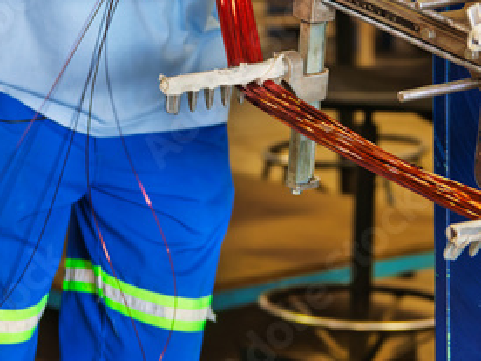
Estimate depth: the metal clamp at (243, 77). Measure in metres. No need to be exact. Tell me briefly. 2.2 meters, roughly.
Estimate depth: pixel (2, 51). Measure in metres. No need to be exact. Tell me briefly. 2.6 meters, roughly.
Estimate depth: pixel (326, 0). Measure in metres. No need to be exact. Tell me briefly. 2.2 meters, roughly.
Estimate depth: pixel (96, 161). Measure in metres. No need to be exact. Tell me briefly. 2.6 meters, roughly.
Estimate depth: pixel (56, 204). Measure in metres. No need to be exact. Tell me briefly. 2.6 meters, roughly.
